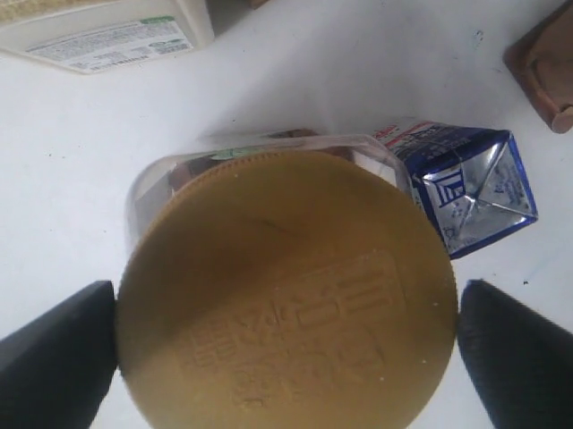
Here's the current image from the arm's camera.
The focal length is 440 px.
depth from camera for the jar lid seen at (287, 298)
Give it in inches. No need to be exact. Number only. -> 4
